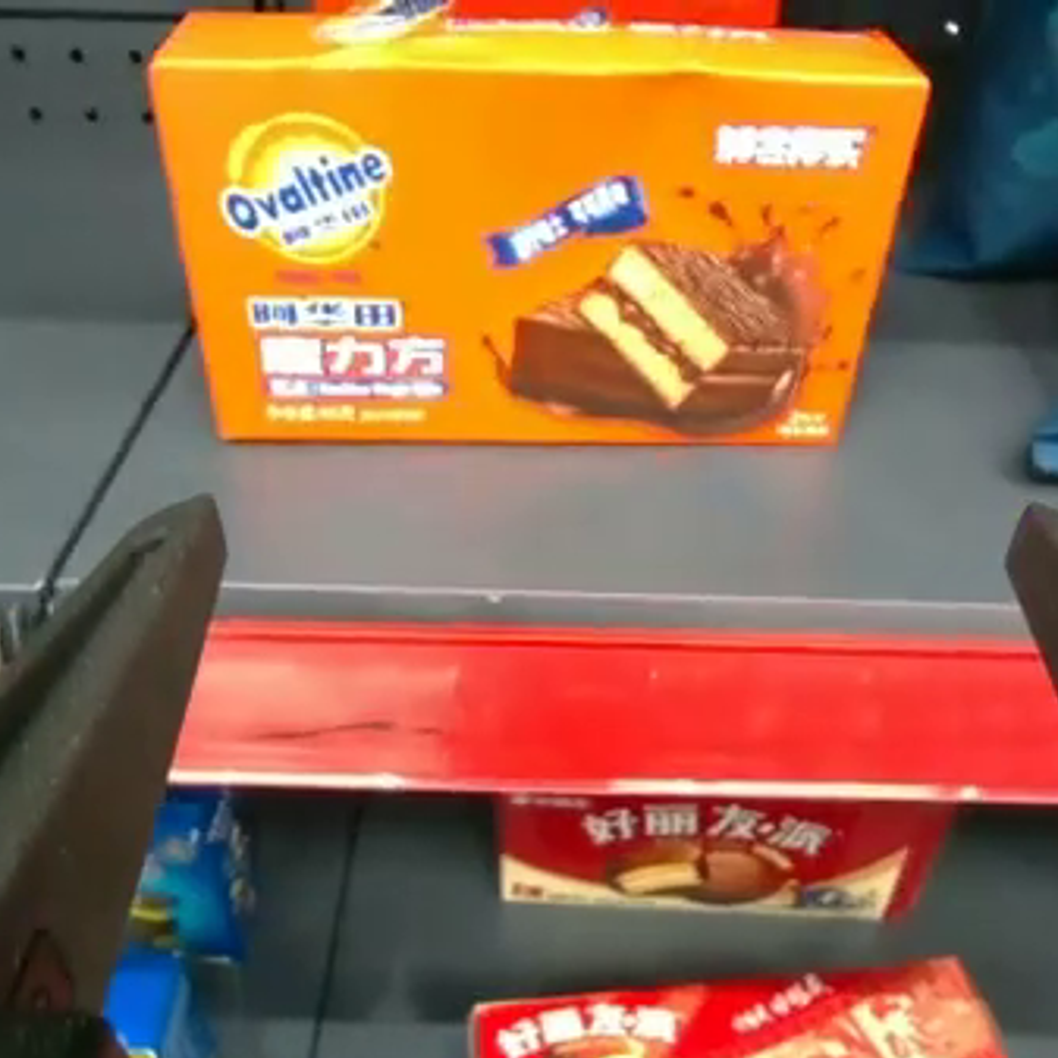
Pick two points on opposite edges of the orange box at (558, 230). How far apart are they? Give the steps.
Physical size ≈ 18.0 cm
Endpoints: (178, 225), (890, 235)
Size in the image = sqrt((890 - 178)^2 + (235 - 225)^2) = 712 px
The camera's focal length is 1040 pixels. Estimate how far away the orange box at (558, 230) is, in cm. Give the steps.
Distance from the camera = focal length * physical size / size in the image = 1040 * 18.0 / 712 = 26.3 cm
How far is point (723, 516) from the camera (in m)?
0.278
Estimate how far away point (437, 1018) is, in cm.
56.7
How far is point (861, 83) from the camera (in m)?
0.244
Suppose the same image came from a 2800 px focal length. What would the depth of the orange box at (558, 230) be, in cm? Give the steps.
Distance from the camera = focal length * physical size / size in the image = 2800 * 18.0 / 712 = 70.8 cm
